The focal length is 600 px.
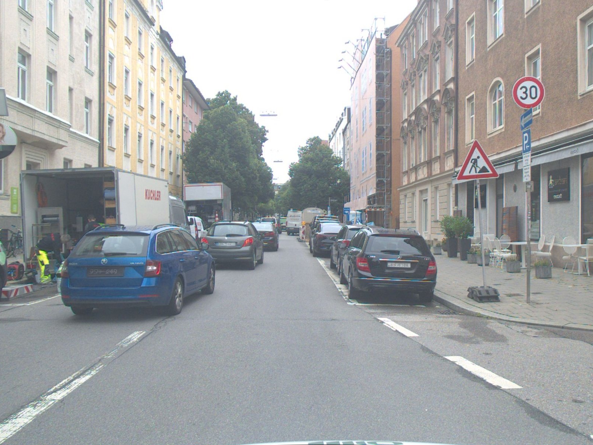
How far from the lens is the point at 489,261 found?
766 inches

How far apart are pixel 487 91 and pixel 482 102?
0.74m

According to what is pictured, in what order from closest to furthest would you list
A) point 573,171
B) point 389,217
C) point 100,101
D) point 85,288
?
1. point 85,288
2. point 573,171
3. point 100,101
4. point 389,217

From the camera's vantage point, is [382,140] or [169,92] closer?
[382,140]

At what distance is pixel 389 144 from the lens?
48331 millimetres

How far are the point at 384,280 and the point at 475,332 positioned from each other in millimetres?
2989

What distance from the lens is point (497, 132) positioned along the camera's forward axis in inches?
912

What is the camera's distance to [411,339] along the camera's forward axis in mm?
8062

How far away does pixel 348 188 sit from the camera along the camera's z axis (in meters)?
75.2

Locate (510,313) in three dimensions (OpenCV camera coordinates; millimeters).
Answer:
(3913, 1596, 10795)

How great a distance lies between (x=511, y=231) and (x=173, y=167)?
1645 inches

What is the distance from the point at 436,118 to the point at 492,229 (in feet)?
33.9

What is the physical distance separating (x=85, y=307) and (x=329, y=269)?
37.5 feet

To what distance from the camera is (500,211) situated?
23958 mm

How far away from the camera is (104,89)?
36.4 meters

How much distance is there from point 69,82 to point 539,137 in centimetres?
2180

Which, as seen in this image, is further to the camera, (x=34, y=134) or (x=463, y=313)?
(x=34, y=134)

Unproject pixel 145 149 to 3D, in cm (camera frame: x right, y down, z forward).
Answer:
(-1166, -542, 4694)

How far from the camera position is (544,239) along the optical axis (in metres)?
18.8

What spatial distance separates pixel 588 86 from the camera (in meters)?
16.2

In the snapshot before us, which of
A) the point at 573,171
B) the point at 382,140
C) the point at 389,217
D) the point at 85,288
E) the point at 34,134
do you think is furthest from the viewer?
the point at 382,140

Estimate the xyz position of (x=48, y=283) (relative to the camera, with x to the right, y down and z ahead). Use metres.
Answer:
(-6.21, 1.46, 15.34)

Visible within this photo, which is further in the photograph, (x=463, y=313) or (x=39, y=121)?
(x=39, y=121)
